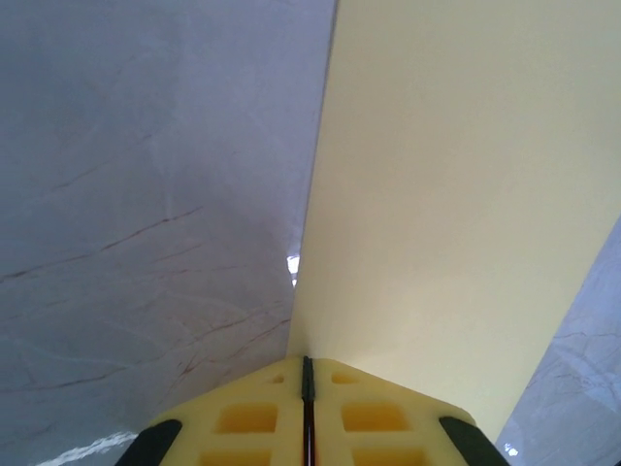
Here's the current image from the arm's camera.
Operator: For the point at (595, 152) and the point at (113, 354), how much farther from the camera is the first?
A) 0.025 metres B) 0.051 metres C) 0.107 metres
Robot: B) 0.051 metres
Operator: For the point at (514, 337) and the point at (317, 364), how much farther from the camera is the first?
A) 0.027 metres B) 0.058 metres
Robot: B) 0.058 metres
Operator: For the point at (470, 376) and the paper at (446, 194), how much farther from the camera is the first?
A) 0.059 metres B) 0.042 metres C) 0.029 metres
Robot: B) 0.042 metres
